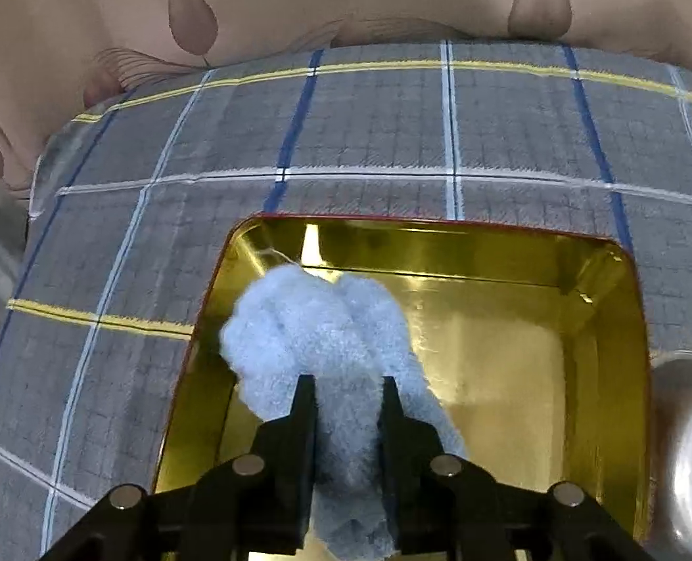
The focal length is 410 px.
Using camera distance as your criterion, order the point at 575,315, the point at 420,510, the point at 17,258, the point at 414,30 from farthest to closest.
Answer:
the point at 17,258 → the point at 414,30 → the point at 575,315 → the point at 420,510

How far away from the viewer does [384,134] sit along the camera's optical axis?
0.814 feet

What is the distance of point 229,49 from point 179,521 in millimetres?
361

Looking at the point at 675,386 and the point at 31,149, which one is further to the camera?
the point at 31,149

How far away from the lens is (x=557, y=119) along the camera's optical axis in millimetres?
235

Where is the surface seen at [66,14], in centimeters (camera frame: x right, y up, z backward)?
(-26.5, 25.3, -25.0)

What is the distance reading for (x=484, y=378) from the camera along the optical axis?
172 millimetres

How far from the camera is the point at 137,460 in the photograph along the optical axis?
17.5cm

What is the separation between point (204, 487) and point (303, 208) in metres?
0.183

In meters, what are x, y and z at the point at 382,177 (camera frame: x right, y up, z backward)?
(0.021, 0.061, -0.232)

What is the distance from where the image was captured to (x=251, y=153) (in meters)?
0.260

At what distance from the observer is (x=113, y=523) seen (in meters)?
0.054

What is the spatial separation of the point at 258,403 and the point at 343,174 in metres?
0.146

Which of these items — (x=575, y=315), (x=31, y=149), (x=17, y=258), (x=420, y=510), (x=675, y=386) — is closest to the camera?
(x=420, y=510)

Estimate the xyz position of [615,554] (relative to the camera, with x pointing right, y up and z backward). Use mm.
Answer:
(45, -46, -45)

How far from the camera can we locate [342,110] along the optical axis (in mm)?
265

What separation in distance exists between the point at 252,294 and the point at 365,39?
0.812 feet

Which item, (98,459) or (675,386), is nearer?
(675,386)

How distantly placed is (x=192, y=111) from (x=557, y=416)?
331mm

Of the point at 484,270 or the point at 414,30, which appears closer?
the point at 484,270

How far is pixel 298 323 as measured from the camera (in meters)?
0.149

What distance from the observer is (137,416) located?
0.187 metres

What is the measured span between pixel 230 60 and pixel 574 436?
382 mm
